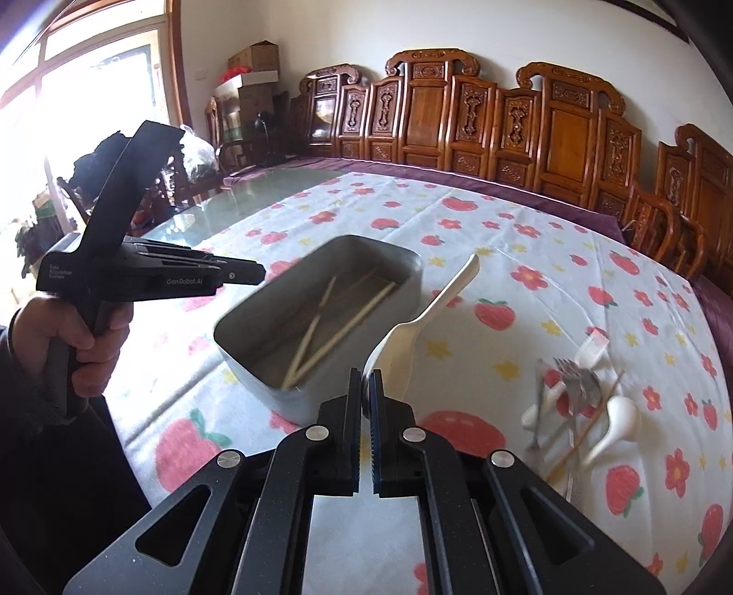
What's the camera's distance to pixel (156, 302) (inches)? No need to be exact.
Looks like 14 inches.

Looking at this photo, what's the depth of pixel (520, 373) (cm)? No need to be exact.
Close to 23 centimeters.

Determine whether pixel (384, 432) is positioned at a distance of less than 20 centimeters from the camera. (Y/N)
Y.

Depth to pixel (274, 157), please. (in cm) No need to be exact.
Looks like 163 centimeters.

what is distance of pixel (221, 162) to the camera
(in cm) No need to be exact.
I'd estimate 144 centimeters.

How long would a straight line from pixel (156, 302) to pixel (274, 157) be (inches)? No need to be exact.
The distance is about 65 inches.

